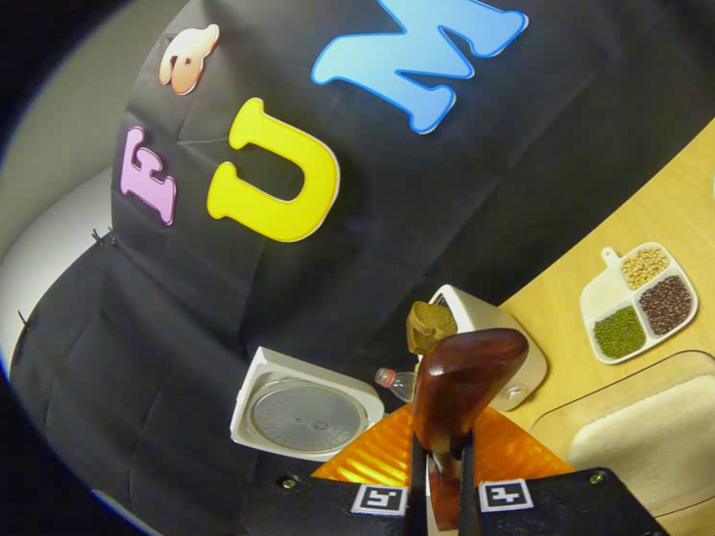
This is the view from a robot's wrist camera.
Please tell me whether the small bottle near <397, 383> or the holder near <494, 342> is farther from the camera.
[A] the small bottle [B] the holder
A

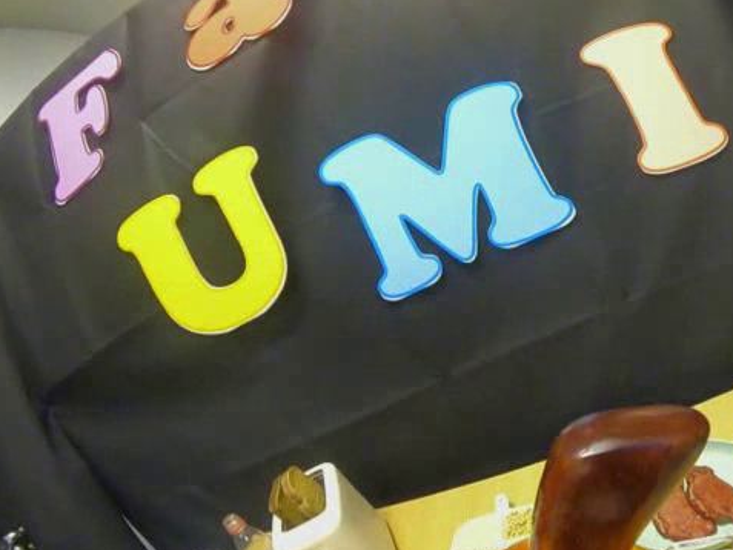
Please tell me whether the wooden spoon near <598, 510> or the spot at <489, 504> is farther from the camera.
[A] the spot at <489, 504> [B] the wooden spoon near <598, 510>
A

